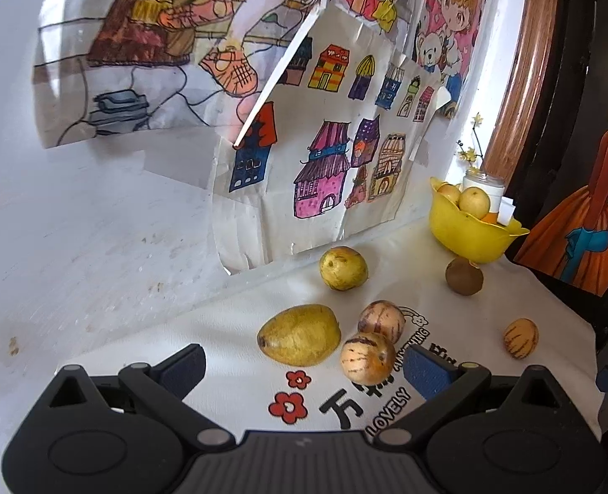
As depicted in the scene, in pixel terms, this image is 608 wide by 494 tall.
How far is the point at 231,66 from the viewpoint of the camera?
0.645 ft

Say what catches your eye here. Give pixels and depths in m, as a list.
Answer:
- yellow pear [299,335]: 0.238 m
- small striped melon [520,339]: 0.313 m
- kiwi [464,275]: 0.411 m
- yellow bowl [456,233]: 0.502 m
- white printed cloth [234,383]: 0.233 m

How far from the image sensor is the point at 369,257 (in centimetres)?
45.9

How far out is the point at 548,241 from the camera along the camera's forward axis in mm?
770

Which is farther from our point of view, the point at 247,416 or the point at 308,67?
the point at 308,67

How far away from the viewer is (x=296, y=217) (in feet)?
1.101

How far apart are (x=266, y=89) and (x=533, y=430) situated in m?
0.236

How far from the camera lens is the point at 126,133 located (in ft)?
0.564

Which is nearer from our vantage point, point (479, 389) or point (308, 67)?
point (479, 389)

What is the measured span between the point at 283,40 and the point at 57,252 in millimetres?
234

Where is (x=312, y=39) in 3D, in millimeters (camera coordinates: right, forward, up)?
(7, 216, 174)

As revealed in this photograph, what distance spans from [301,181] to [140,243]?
17.1 cm

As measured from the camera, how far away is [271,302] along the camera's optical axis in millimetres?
326

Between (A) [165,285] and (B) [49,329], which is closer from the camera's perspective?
(B) [49,329]

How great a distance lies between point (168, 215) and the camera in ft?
0.757

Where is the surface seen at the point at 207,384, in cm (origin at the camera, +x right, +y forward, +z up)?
(-7.9, 22.4, -11.0)

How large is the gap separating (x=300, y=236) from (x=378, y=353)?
0.159 metres

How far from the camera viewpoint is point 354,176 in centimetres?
36.6
